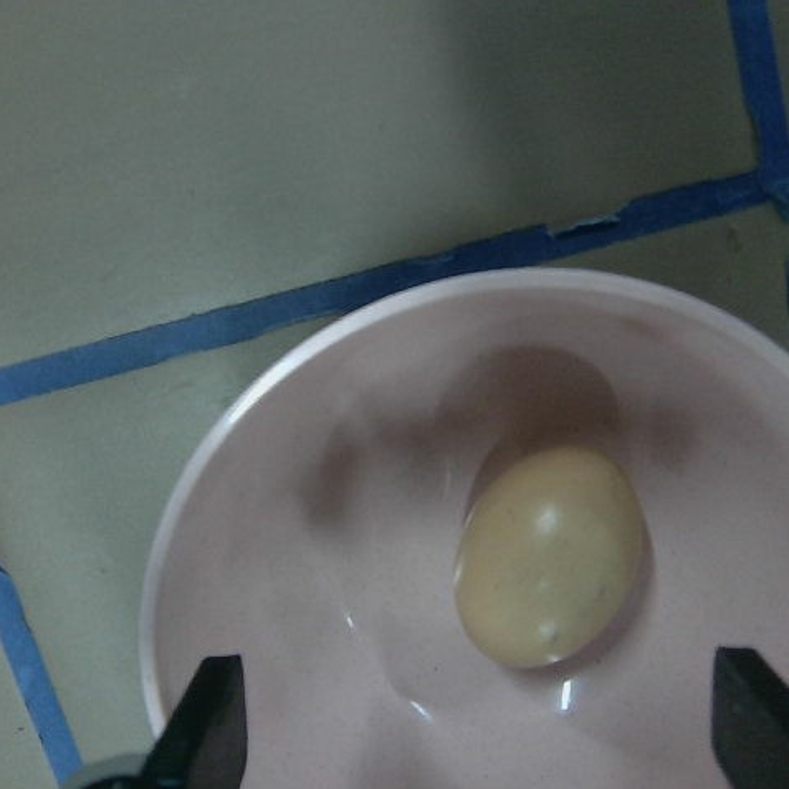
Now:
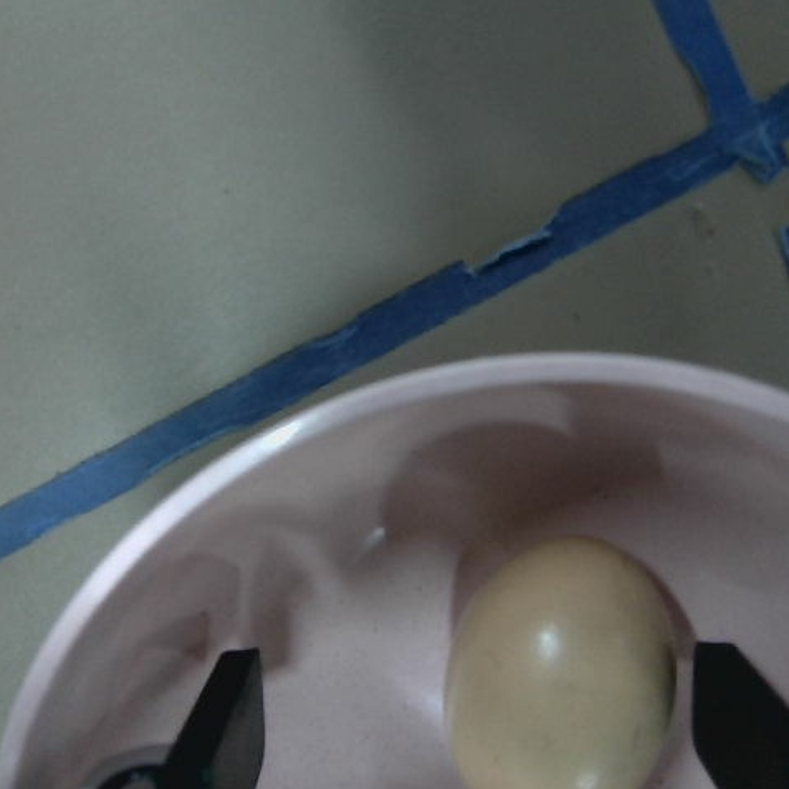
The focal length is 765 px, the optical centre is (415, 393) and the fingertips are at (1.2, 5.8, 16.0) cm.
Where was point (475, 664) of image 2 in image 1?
[493, 518]
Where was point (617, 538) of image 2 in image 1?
[615, 458]
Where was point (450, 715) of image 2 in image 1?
[459, 567]
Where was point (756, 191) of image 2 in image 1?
[780, 225]
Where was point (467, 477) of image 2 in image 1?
[511, 386]
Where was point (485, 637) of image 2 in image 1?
[503, 503]
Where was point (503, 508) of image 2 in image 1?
[530, 421]
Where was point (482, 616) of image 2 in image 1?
[501, 490]
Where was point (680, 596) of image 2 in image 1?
[649, 521]
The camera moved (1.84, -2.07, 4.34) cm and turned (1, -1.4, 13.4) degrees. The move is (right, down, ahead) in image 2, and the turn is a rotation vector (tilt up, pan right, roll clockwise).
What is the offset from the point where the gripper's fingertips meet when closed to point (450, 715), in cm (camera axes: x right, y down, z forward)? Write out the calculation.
In image 1: (459, 567)
Lens distortion: small
Without the rotation = (459, 567) rotated by (-1, 1.4, -13.4) degrees = (519, 564)
Parallax in y = 564 - 715 = -151 px
Pixels from centre = 564 - 393 = 171 px
Depth = (focal length × move down - pixels from centre × move ahead) / parallax = (765 × (-2.07) - 171 × 4.34) / (-151) = (-1583.55 - 742.14) / (-151) = -2325.69 / (-151) = 15.4 cm
Right of the camera = (x - centre x) × depth / focal length = (450 - 415) × 15.4 / 765 = 0.7 cm
Down from the camera = (y - centre y) × depth / focal length = (715 - 393) × 15.4 / 765 = 6.5 cm
From the fingertips = (right, down, depth) - fingertips = (0.7, 6.5, 15.4) - (1.2, 5.8, 16.0) = (-0.5, 0.7, -0.6) cm
Between the fingers? yes
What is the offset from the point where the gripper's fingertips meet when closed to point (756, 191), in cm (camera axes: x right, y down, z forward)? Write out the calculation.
In image 1: (780, 225)
Lens distortion: small
Without the rotation = (780, 225) rotated by (-1, 1.4, -13.4) degrees = (753, 154)
Parallax in y = 154 - 191 = -37 px
Pixels from centre = 154 - 393 = -239 px
Depth = (focal length × move down - pixels from centre × move ahead) / parallax = (765 × (-2.07) - (-239) × 4.34) / (-37) = (-1583.55 - (-1037.26)) / (-37) = -546.29 / (-37) = 14.8 cm
Right of the camera = (x - centre x) × depth / focal length = (756 - 415) × 14.8 / 765 = 6.6 cm
Down from the camera = (y - centre y) × depth / focal length = (191 - 393) × 14.8 / 765 = -3.9 cm
From the fingertips = (right, down, depth) - fingertips = (6.6, -3.9, 14.8) - (1.2, 5.8, 16.0) = (5.4, -9.7, -1.2) cm
Between the fingers? no
